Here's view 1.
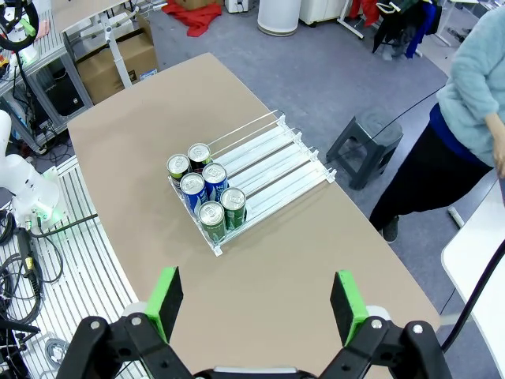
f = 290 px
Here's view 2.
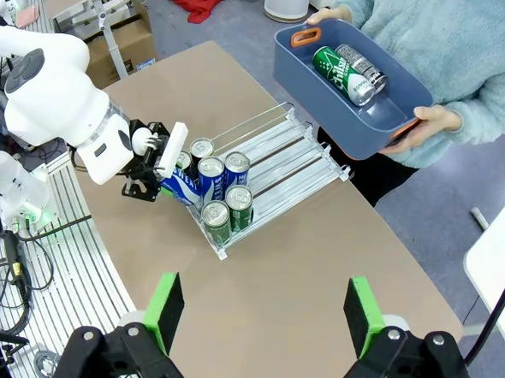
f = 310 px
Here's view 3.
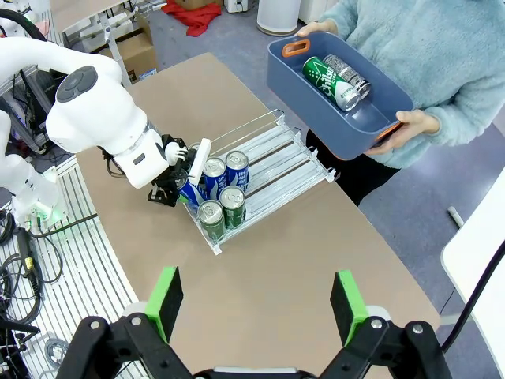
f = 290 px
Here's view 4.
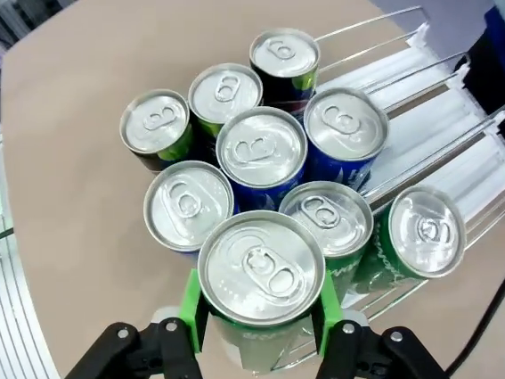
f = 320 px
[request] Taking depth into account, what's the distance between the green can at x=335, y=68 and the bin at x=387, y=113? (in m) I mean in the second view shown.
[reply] 0.14 m
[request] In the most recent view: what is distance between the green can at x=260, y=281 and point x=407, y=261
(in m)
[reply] 0.08 m
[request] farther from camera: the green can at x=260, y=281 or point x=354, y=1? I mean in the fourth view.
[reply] Point x=354, y=1
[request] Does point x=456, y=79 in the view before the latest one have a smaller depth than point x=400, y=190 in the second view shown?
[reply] Yes
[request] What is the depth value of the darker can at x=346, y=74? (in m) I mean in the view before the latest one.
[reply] 0.54 m
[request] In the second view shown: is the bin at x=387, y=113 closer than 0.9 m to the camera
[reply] Yes
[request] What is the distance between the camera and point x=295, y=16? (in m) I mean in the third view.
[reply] 2.23 m
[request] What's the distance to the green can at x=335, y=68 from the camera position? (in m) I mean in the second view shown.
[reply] 0.56 m
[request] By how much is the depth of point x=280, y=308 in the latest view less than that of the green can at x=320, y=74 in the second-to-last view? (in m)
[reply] 0.44 m
